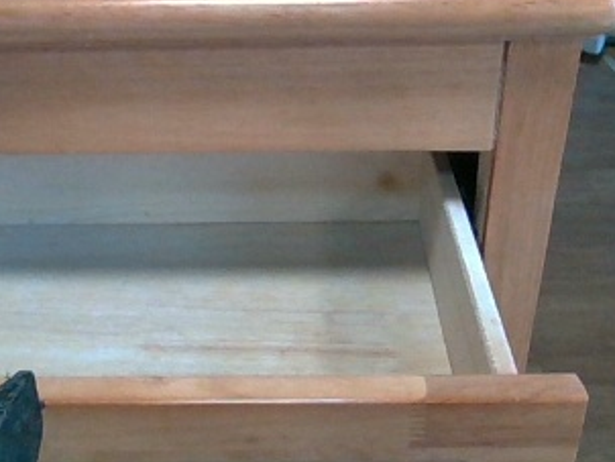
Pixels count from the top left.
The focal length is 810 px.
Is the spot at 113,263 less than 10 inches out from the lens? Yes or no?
no
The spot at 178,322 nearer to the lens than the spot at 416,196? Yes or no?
yes
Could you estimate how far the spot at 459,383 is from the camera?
11.0 inches from the camera.
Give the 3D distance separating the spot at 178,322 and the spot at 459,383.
Straight line: 9.2 inches.
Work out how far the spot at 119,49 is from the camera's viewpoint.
Roughly 15.4 inches from the viewpoint.
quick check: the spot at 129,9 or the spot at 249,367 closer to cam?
The spot at 129,9 sits closer.
